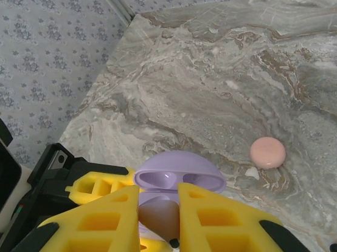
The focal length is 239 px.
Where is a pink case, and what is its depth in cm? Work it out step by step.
Location: (268, 152)
Edge pixels: (268, 136), (268, 169)
Apparent size = 169 − 136 = 33 px
True size ≈ 4.8 cm
Distance from the camera = focal length × true size / apparent size = 239 × 4.8 / 33 = 34.8 cm
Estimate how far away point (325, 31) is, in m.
0.424
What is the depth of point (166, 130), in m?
0.493
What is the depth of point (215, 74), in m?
0.504
